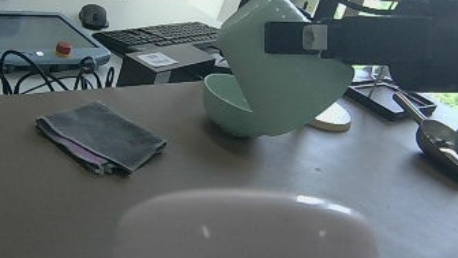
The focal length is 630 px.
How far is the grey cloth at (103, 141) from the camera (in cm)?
80.3
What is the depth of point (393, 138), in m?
1.150
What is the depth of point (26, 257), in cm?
55.9
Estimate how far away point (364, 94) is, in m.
1.300
